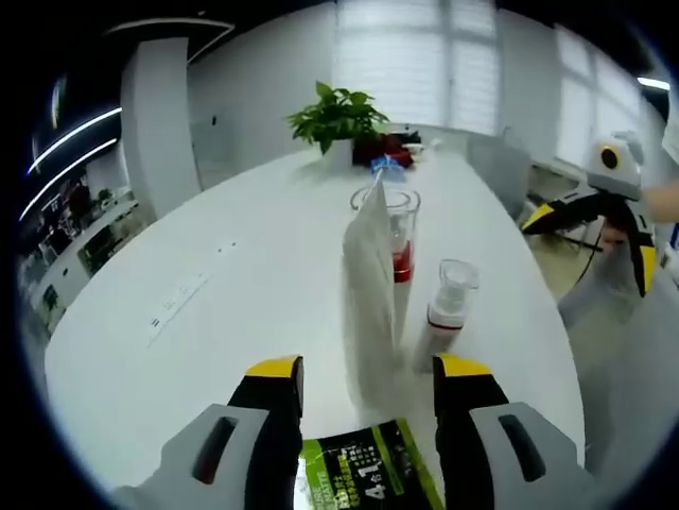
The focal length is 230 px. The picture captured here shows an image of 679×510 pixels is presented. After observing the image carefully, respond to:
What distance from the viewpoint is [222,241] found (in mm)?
414

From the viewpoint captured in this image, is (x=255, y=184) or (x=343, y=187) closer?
(x=343, y=187)

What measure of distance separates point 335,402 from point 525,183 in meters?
1.571

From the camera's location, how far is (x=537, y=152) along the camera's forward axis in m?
1.476

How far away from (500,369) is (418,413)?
0.344 feet

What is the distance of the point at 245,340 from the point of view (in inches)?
9.00

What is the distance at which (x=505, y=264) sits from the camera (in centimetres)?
33.8

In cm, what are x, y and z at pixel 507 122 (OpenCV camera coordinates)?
(134.5, -128.2, 144.8)

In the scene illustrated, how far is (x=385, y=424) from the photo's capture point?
6.16 inches

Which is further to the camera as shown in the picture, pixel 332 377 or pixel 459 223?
pixel 459 223

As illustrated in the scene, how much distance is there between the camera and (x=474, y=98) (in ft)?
4.842

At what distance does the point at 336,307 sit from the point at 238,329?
131mm

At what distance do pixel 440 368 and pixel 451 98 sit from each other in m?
2.273

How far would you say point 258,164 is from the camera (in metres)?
2.311

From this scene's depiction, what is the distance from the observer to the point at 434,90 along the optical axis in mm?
1549

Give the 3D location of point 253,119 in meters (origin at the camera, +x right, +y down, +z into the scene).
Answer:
(-1.247, -1.624, 1.965)

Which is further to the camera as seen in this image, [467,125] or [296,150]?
[296,150]

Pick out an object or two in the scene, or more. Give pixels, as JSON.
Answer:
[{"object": "upright white tube", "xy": [368, 289]}]
